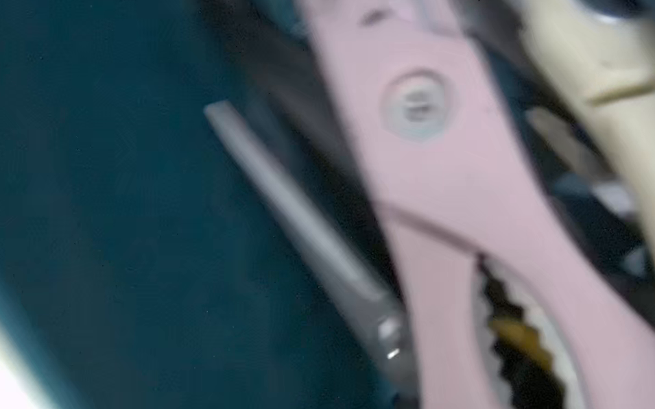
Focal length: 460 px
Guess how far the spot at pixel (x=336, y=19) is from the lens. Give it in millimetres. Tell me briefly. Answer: Approximately 81 mm.
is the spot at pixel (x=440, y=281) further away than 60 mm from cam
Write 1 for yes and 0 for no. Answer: 1
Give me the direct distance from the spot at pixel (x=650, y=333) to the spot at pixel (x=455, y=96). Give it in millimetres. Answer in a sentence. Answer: It comes to 49 mm.
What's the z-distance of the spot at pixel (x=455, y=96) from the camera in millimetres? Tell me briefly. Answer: 75 mm or so.
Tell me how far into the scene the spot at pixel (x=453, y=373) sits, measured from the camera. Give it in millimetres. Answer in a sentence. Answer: The spot at pixel (x=453, y=373) sits about 75 mm away.
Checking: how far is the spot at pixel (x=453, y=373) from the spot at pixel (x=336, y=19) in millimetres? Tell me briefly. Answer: Approximately 59 mm.
